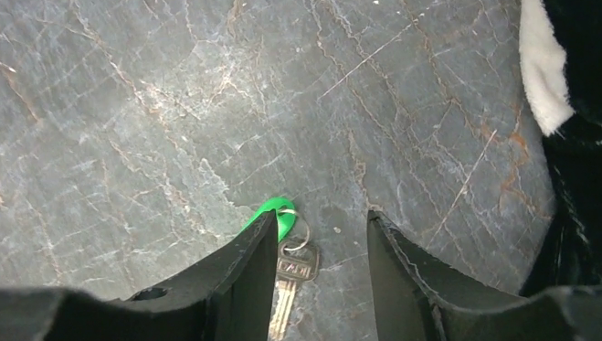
Input: Is the point at (237, 217) nearer the camera than the point at (401, 320) is? Write 1 for yes and 0 for no.
Output: 0
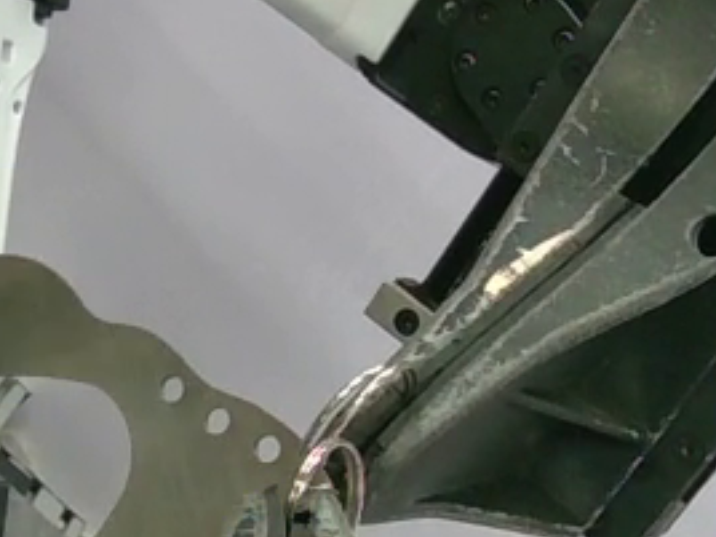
Input: Is the point at (303, 514) nearer the camera than the point at (345, 353) is? Write 1 for yes and 0 for no.
Output: 1
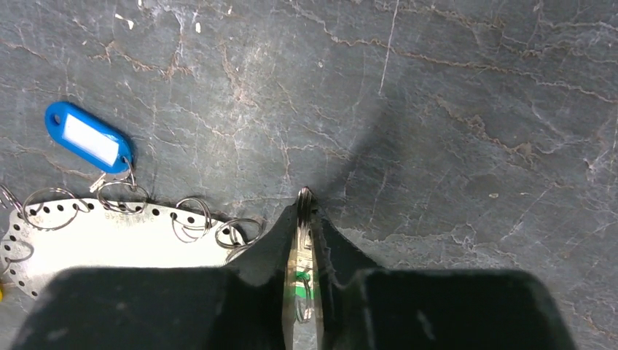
Input: Is the point at (83, 273) nearer the camera than the point at (530, 243) is? Write 1 for yes and 0 for no.
Output: 1
